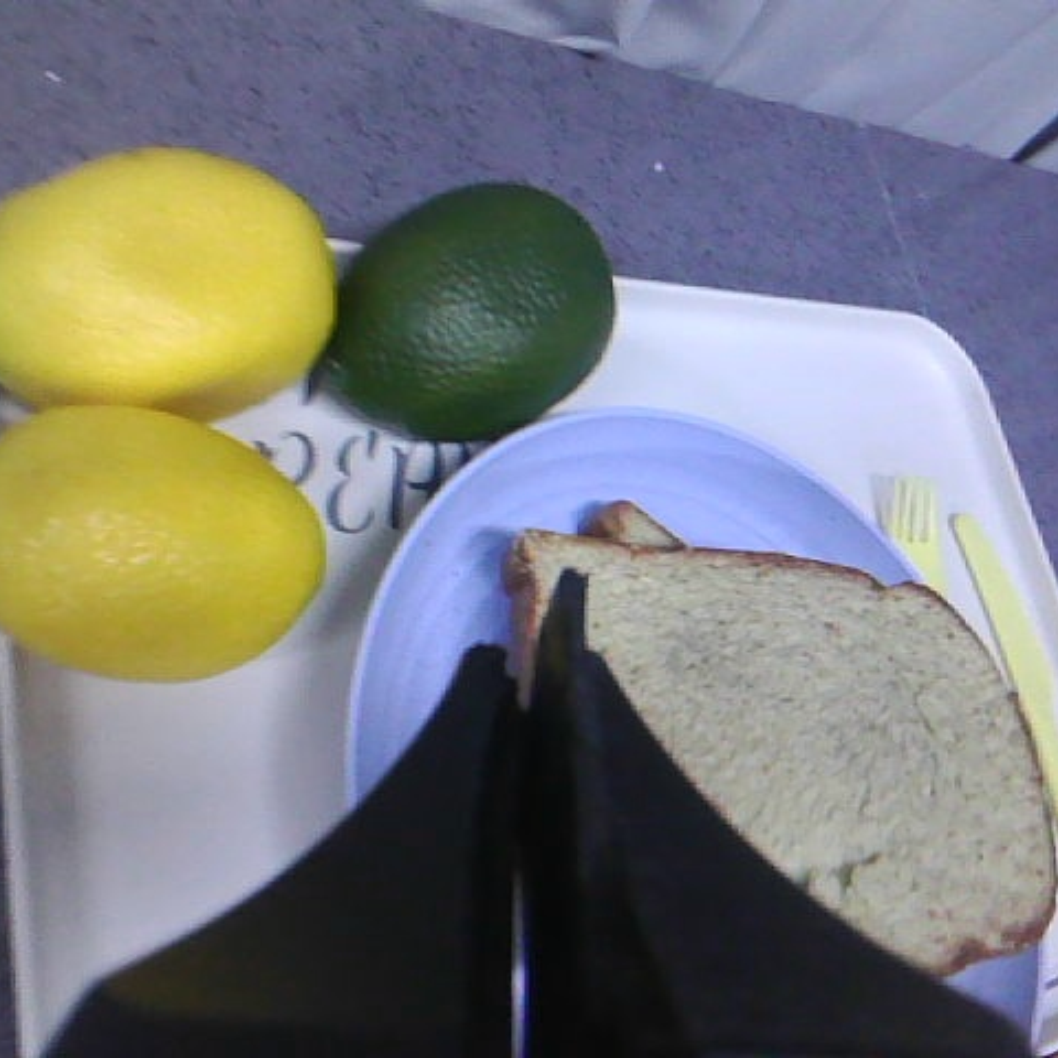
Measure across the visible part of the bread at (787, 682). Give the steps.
Actual size: about 14.4 cm
Edges: (588, 538), (1052, 874)
Size in the image = sqrt((1052 - 588)^2 + (874 - 538)^2) = 573 px
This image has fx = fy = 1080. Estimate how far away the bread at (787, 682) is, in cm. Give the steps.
Depth = focal length * actual size / size in the image = 1080 * 14.4 / 573 = 27.1 cm
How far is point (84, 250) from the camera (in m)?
0.226
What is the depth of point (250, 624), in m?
0.230
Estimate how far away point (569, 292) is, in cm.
28.9
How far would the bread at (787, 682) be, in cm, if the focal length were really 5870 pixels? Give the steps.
Depth = focal length * actual size / size in the image = 5870 * 14.4 / 573 = 147.5 cm
